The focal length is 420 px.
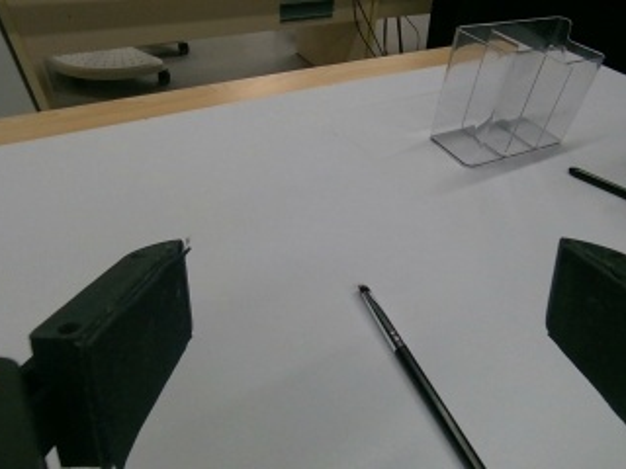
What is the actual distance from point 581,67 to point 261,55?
6.352ft

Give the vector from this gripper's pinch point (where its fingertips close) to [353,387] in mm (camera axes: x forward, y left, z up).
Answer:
(100, -7, -71)

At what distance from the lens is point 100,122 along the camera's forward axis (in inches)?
16.66

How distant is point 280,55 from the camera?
208.7 cm

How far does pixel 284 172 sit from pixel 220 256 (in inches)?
4.10

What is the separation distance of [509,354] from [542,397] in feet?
0.087

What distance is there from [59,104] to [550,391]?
1.872 meters

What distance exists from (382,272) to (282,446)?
0.122 m

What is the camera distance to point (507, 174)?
14.28 inches

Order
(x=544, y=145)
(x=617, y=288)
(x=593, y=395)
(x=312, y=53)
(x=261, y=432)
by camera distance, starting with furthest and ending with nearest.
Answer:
(x=312, y=53)
(x=544, y=145)
(x=593, y=395)
(x=261, y=432)
(x=617, y=288)

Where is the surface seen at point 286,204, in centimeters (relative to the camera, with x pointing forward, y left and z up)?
(31.8, 2.0, 2.3)

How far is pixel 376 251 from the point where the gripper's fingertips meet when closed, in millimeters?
176

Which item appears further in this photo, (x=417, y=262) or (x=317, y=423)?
(x=417, y=262)

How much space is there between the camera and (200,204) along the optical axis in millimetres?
313

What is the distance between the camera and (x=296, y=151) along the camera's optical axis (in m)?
0.372

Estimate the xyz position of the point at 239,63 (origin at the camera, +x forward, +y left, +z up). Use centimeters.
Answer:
(198.6, 34.3, 80.2)

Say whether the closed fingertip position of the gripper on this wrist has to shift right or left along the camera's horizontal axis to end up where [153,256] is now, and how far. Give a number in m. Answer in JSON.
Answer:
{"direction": "left", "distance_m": 0.046}

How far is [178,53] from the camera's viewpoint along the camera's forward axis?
2016 mm

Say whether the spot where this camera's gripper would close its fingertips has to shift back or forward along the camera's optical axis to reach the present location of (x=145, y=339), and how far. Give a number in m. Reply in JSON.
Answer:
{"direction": "back", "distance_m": 0.036}

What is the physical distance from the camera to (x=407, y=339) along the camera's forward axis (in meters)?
0.236

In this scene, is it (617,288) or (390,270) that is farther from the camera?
(390,270)

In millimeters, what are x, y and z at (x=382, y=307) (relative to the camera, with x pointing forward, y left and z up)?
(251, -41, -44)

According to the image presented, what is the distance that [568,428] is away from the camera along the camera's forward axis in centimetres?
20.0

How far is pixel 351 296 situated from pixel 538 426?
117mm

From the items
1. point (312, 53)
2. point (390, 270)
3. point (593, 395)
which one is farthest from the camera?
point (312, 53)

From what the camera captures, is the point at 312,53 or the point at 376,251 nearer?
the point at 376,251

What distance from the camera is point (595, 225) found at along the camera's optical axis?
31.7 centimetres
